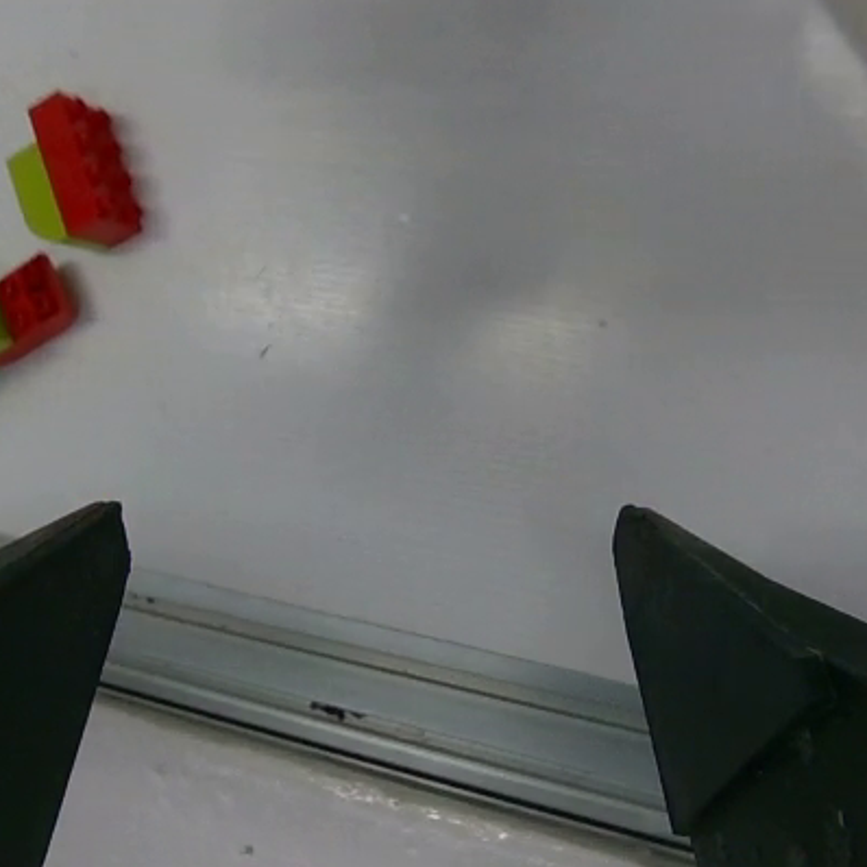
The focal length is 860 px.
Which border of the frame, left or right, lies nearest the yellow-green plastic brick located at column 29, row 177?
left
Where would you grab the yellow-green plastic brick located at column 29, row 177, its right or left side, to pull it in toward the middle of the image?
right
